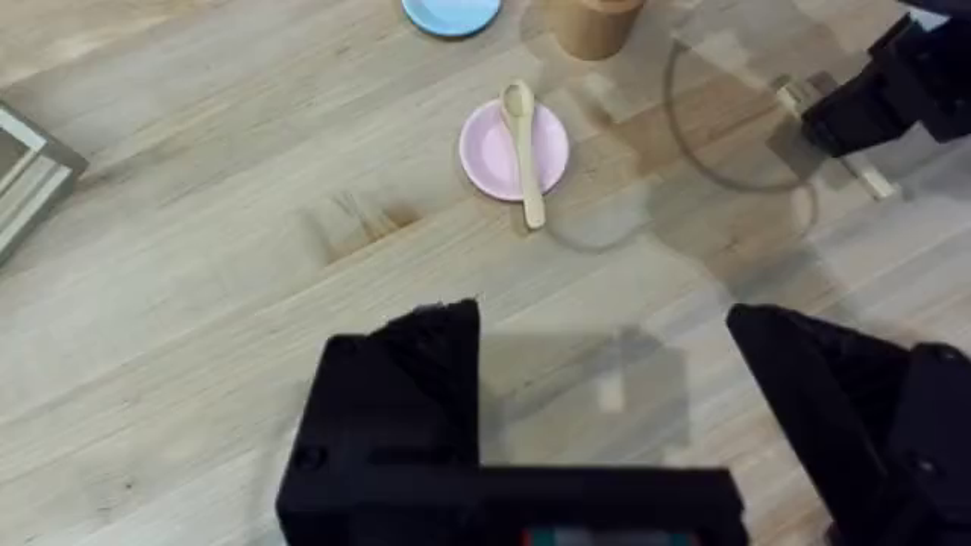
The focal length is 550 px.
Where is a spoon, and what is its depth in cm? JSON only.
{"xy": [518, 99], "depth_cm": 40.4}
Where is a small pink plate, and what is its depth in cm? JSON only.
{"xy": [487, 150], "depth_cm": 40.7}
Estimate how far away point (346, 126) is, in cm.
41.2
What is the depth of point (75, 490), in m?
0.36
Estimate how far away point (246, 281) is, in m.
0.39
